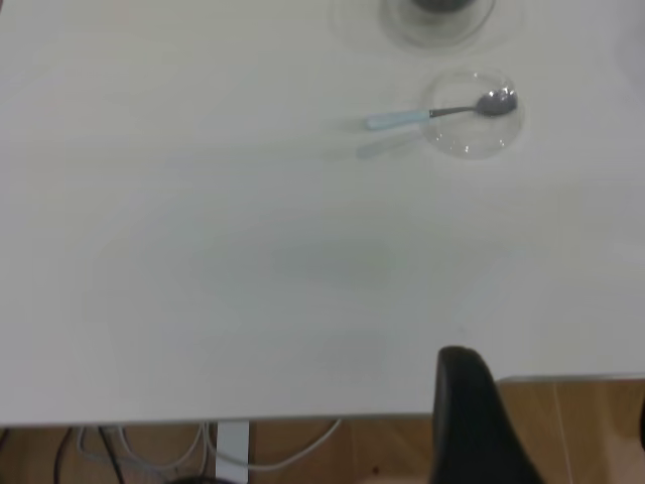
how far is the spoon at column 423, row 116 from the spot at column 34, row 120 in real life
about 34.7 centimetres

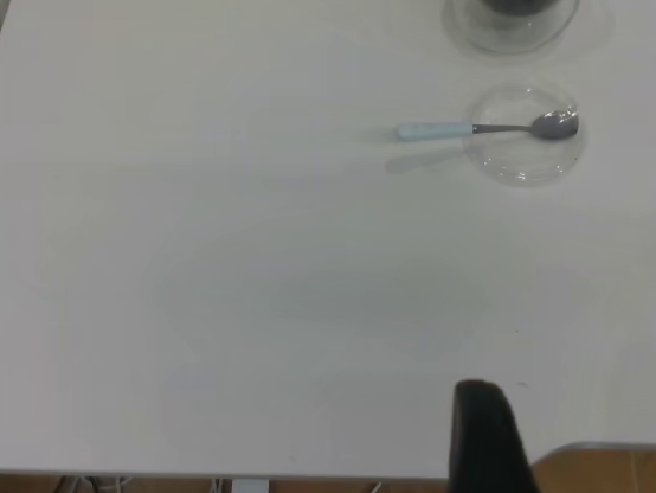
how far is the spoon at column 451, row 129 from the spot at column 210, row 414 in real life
about 27.3 centimetres

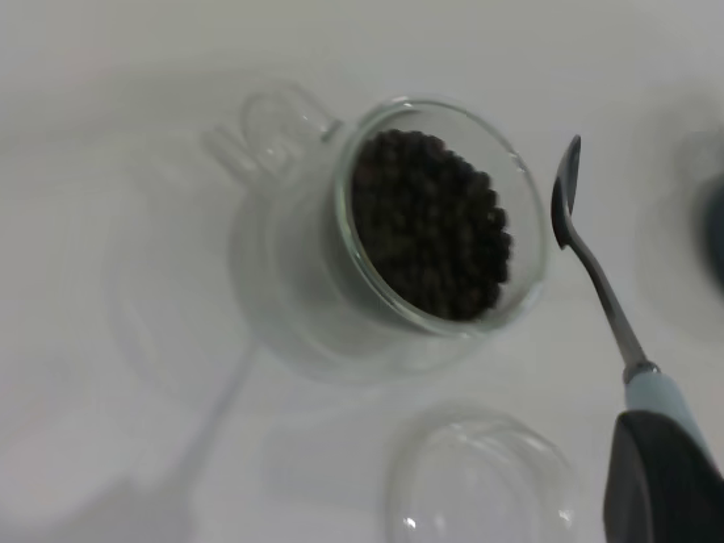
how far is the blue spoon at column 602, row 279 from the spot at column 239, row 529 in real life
about 22.6 centimetres

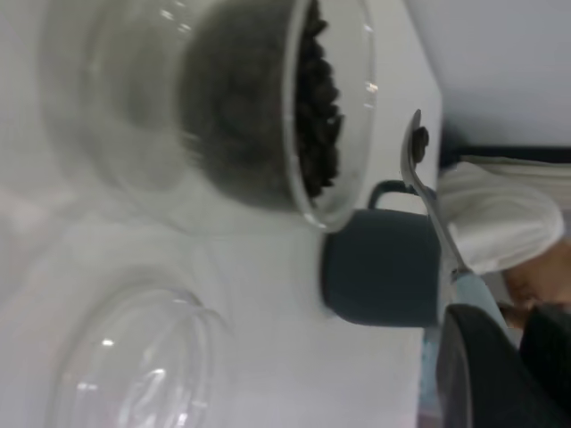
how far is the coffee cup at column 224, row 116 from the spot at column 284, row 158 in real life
about 2.5 centimetres

